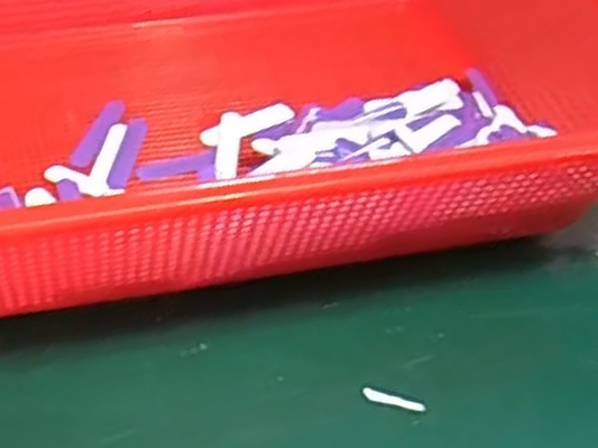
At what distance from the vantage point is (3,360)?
0.335 meters

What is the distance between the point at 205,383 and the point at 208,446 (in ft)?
0.091

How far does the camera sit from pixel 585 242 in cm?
44.2

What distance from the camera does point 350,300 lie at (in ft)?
1.290

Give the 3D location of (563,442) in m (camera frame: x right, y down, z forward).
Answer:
(0.106, 0.090, 0.364)

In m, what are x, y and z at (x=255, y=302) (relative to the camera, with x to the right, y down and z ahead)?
(-0.020, 0.035, 0.382)

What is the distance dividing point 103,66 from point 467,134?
212 mm

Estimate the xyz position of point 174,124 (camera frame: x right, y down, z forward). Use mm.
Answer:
(-65, -51, 444)

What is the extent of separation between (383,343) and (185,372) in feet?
0.292

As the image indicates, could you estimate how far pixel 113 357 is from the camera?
34.5 cm

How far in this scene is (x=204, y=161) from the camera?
42.2 cm

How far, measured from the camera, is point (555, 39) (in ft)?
1.513

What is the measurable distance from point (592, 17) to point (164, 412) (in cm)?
27.7

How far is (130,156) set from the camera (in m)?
0.418

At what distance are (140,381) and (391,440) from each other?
0.104 metres

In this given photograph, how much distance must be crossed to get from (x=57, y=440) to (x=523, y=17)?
12.84 inches

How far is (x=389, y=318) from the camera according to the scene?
389mm

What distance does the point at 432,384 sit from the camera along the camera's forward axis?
370mm
